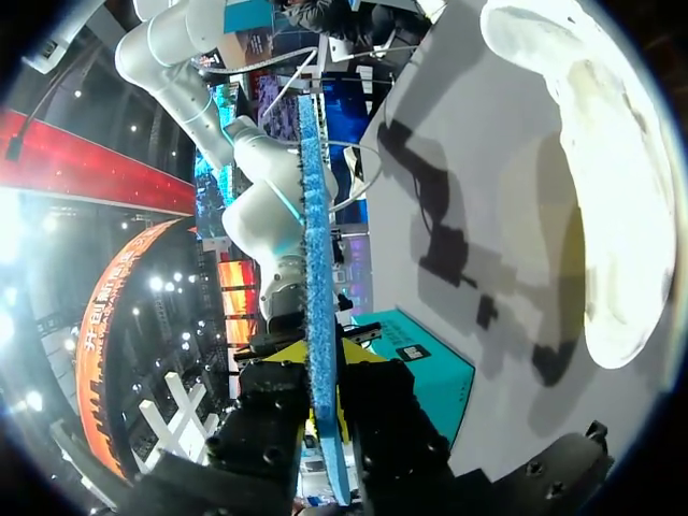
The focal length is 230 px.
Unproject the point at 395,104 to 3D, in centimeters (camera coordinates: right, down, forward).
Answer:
(14.8, -39.0, 47.3)

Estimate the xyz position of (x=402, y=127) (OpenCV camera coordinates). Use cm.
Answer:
(15.7, -31.1, 46.5)

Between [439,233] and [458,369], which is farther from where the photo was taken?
[439,233]

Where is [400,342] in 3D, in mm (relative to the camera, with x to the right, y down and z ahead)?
(132, 177, 440)

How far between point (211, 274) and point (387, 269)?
6120 millimetres

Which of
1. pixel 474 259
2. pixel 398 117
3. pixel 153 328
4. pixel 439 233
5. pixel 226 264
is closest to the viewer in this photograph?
pixel 474 259

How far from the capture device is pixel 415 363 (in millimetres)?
349

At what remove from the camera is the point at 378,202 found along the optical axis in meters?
0.73

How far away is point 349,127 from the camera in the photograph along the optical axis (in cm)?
215.9

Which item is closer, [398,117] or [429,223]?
[429,223]

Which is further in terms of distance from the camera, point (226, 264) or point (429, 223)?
point (226, 264)

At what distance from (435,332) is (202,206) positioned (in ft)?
8.07

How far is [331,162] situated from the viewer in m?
2.09

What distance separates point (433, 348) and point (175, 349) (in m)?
6.08

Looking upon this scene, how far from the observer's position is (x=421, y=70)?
1.028 ft

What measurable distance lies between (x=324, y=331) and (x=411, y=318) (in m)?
0.54

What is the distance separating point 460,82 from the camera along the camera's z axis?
0.760ft

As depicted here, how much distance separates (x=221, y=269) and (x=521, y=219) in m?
6.38

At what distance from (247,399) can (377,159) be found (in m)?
0.73

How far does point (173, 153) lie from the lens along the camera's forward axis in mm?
4148

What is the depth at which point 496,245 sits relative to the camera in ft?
0.83

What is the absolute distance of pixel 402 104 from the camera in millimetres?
437

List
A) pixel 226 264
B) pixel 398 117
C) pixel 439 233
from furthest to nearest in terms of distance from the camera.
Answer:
pixel 226 264 → pixel 398 117 → pixel 439 233
